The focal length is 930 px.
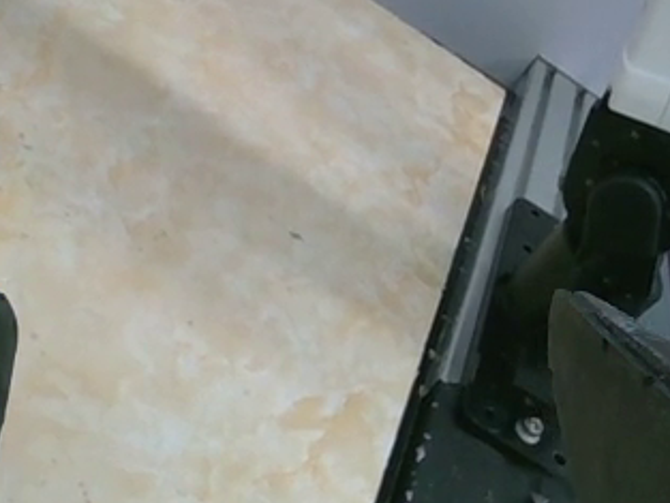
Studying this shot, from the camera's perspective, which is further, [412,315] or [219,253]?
[412,315]

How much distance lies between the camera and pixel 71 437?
34.5 cm

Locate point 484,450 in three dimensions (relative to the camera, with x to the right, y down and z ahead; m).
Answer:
(0.070, 0.093, 0.447)

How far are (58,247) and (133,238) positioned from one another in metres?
0.038

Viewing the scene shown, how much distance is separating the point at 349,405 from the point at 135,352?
0.103 meters

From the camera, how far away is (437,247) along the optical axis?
535 millimetres

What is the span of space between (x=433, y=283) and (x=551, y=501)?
5.14 inches

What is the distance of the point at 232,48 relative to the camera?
561 mm

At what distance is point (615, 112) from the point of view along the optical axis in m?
0.421

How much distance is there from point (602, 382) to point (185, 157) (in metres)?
0.372

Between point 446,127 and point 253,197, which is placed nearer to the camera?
point 253,197

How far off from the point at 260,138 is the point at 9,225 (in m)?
0.168

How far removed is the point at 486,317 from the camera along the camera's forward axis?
499 mm

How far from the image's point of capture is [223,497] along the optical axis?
363mm

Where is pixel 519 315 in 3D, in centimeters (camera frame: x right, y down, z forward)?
(9.6, 3.3, 49.8)

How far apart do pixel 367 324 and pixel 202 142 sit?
13.1 cm

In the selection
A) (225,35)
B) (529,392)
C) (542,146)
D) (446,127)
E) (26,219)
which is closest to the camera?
(26,219)

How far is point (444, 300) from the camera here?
522 mm

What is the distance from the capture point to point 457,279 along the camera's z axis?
0.538 meters

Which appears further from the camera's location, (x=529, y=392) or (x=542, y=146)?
(x=542, y=146)

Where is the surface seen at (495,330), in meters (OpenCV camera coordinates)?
(0.083, 0.041, 0.494)

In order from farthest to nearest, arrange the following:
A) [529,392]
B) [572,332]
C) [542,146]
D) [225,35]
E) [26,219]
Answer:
[542,146], [225,35], [529,392], [26,219], [572,332]

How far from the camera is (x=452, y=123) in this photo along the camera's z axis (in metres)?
0.638
